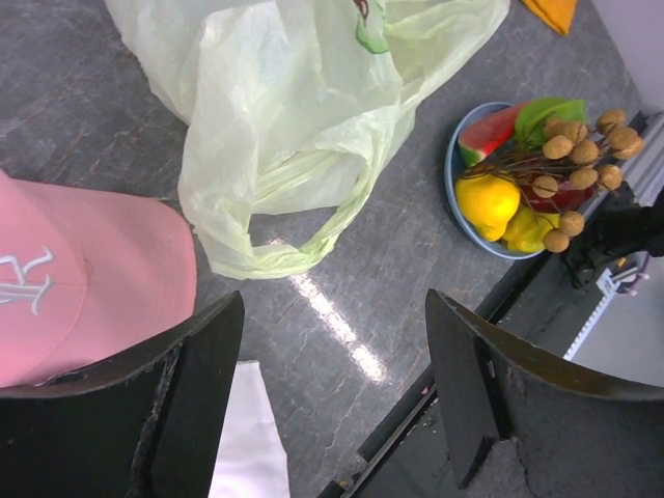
Compute the lateral displacement of the bag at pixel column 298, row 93 from the center of the fingertips. 26 mm to the left.
